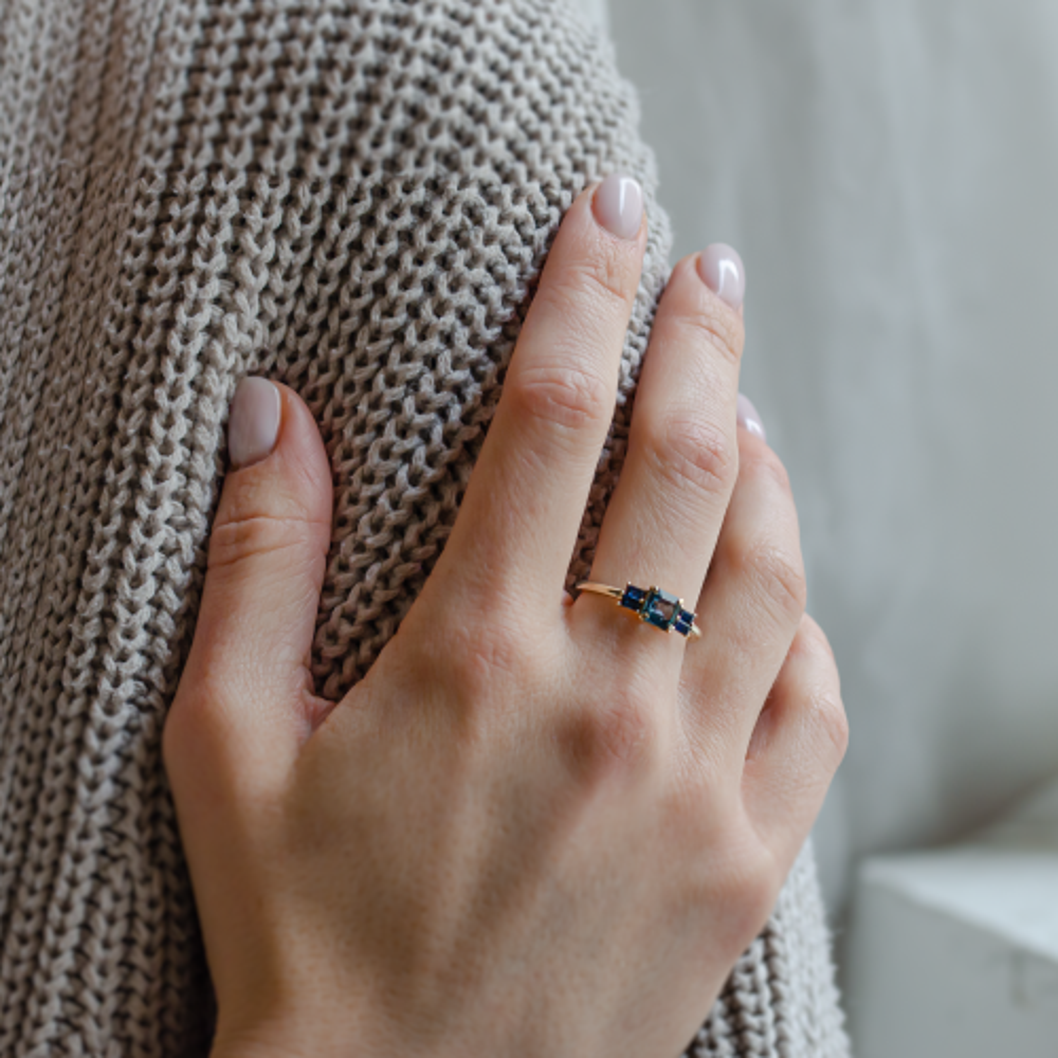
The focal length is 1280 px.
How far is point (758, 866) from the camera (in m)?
0.190
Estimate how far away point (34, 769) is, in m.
0.192
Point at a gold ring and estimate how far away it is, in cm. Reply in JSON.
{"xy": [650, 606], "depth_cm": 18.9}
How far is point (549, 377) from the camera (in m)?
0.188
